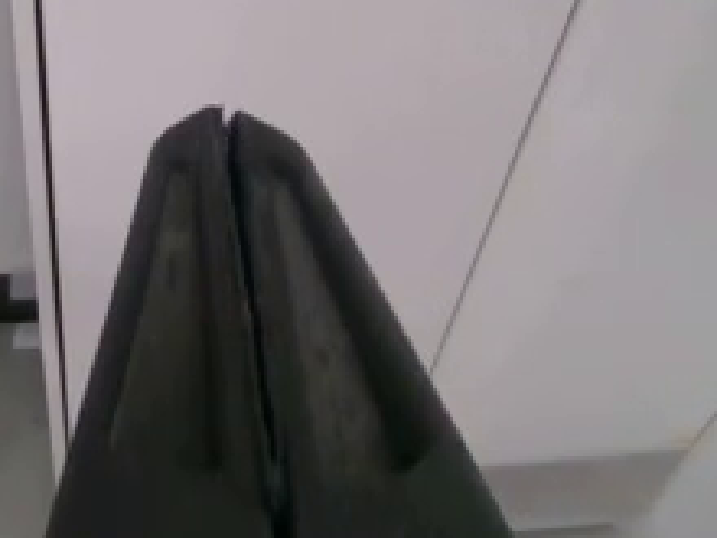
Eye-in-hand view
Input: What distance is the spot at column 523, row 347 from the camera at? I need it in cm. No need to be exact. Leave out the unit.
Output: 70
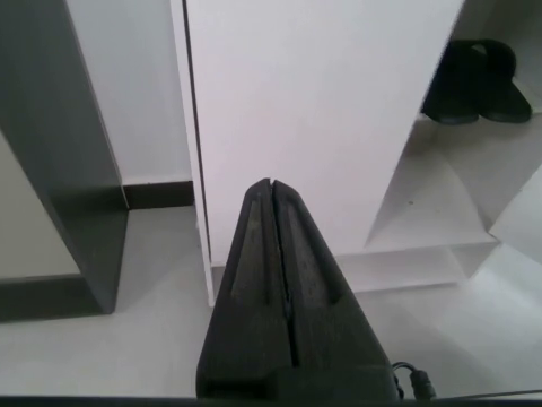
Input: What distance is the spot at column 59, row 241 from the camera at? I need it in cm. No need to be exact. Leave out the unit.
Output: 45
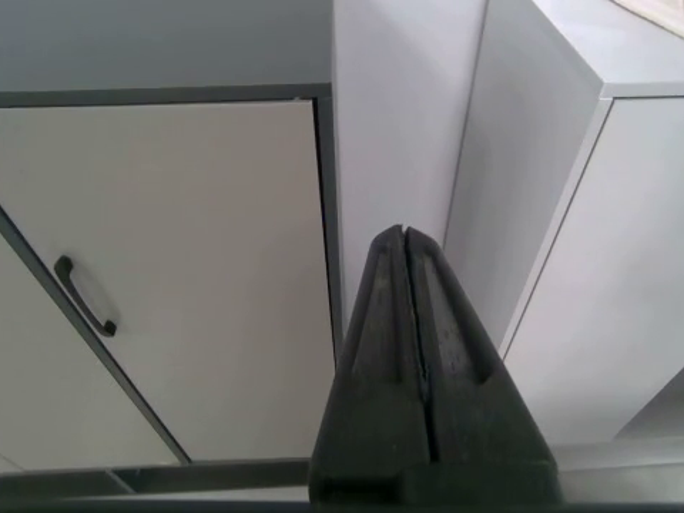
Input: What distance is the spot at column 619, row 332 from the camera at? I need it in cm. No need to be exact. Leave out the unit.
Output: 47
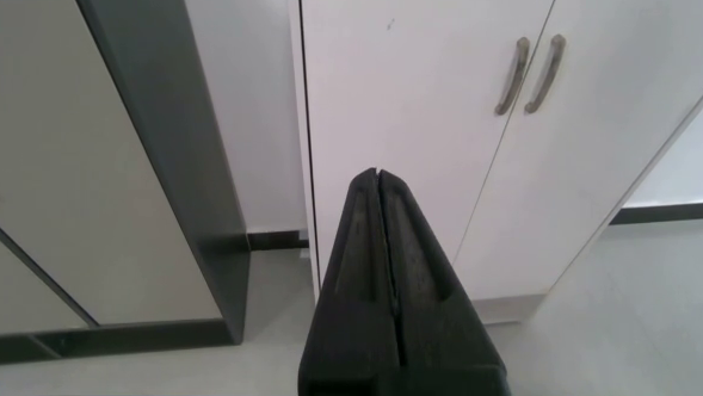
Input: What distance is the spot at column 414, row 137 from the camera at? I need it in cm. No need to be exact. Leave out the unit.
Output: 46
